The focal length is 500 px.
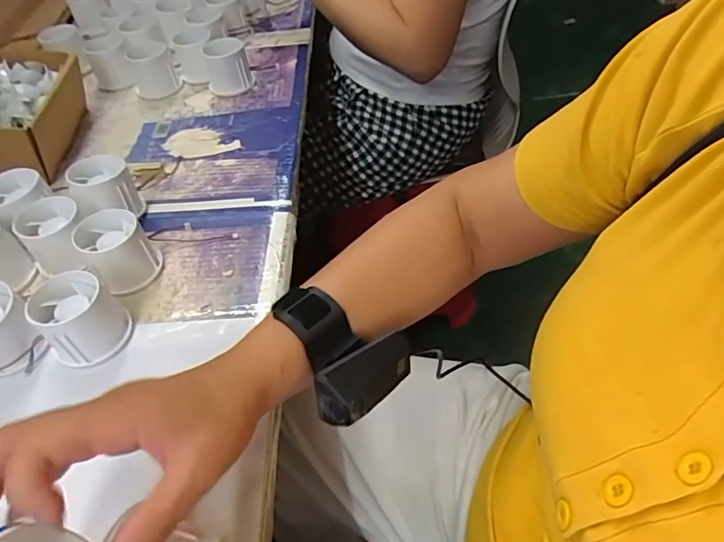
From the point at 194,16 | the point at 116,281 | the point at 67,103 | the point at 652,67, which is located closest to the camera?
the point at 652,67

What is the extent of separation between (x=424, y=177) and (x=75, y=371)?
62.7 cm

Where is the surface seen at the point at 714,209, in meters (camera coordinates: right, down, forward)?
(0.140, -0.024, 0.197)

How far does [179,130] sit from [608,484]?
0.552 metres

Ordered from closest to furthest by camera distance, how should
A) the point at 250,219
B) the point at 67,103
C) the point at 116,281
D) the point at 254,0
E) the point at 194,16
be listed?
the point at 116,281, the point at 250,219, the point at 67,103, the point at 194,16, the point at 254,0

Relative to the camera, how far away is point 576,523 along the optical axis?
21.2cm

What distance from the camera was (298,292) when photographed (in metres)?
0.325

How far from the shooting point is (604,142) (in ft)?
0.848

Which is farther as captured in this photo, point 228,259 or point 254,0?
point 254,0

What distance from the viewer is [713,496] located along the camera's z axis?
0.577ft

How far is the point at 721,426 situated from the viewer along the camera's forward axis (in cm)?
18.2

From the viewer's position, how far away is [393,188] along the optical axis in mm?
842

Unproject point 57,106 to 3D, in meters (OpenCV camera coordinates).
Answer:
(-0.342, -0.186, 0.559)

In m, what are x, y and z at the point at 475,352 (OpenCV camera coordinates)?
(0.160, 0.116, 0.701)

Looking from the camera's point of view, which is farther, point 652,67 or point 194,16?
point 194,16

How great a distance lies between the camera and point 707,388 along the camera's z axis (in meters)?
0.190

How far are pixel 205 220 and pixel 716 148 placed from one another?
400mm

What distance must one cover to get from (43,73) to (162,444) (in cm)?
54.8

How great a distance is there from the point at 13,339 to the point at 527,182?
14.55 inches

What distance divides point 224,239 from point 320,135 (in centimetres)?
40.7

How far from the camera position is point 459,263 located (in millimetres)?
371

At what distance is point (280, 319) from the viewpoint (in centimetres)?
30.8

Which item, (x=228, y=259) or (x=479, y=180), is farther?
(x=228, y=259)
